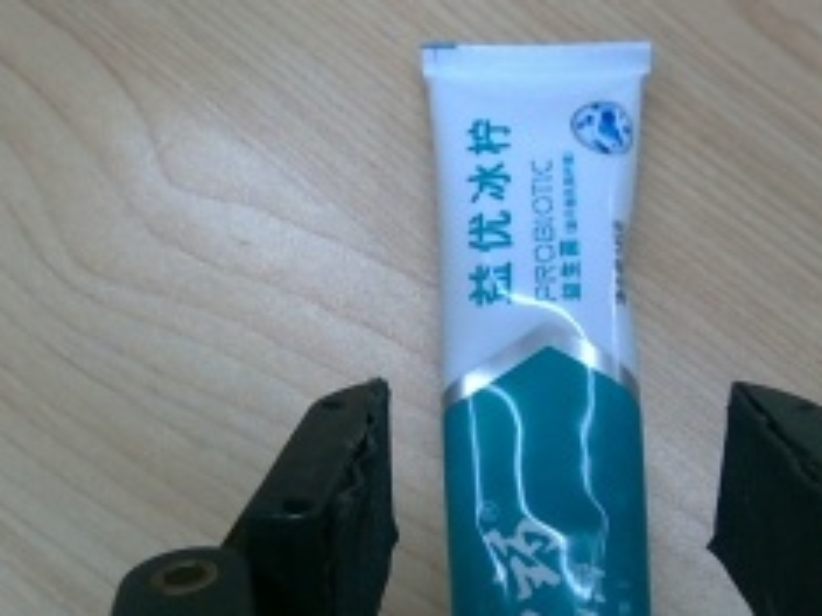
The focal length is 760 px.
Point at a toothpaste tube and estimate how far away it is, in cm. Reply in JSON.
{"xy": [543, 407], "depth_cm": 13.0}
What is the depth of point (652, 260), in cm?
15.5
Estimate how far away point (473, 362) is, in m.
0.134
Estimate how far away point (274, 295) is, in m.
0.153
